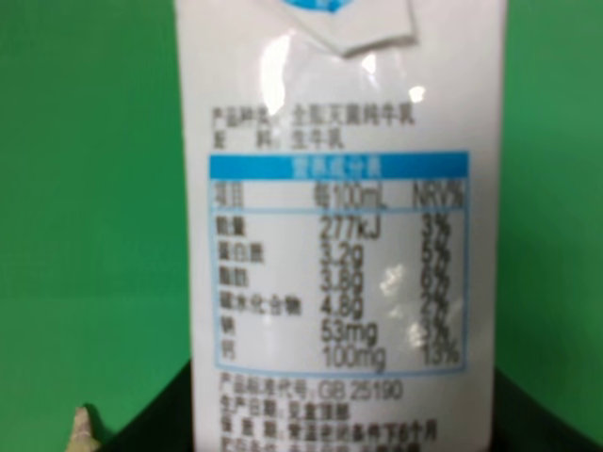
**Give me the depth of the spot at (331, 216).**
~6.8 cm

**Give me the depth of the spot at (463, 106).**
~6.9 cm

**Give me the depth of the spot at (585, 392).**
~28.6 cm

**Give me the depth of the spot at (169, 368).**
~32.1 cm

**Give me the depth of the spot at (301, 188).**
~6.8 cm

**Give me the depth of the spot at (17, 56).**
~34.4 cm

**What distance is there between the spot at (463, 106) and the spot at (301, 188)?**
~2.2 cm

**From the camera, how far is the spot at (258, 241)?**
~6.9 cm

